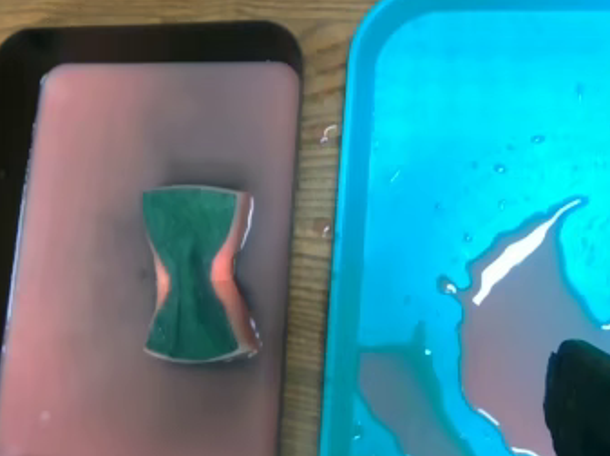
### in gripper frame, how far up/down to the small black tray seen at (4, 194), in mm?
Down 100 mm

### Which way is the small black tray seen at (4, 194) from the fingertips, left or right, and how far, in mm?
Left 153 mm

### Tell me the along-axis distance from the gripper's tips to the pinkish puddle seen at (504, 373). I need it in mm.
137 mm

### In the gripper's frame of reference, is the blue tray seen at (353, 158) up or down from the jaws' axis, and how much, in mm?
Down 63 mm

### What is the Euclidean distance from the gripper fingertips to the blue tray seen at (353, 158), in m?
0.222 m

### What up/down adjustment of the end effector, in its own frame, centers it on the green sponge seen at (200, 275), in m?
Down 0.114 m

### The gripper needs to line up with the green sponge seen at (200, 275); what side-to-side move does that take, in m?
Left 0.031 m

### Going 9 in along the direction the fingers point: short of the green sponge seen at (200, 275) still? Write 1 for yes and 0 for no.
0

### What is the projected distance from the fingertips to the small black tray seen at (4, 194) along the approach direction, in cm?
23.3 cm

